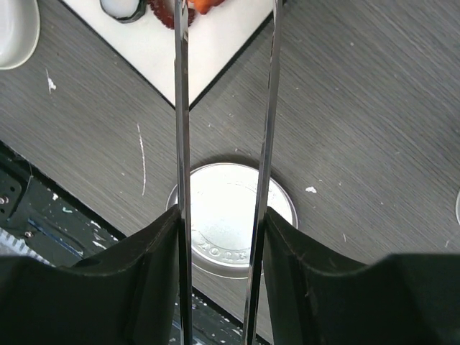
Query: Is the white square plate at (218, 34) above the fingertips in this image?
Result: yes
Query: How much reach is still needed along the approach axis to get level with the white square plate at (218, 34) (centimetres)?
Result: 14.8
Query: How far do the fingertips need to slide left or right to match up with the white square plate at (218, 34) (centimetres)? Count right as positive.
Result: -0.4
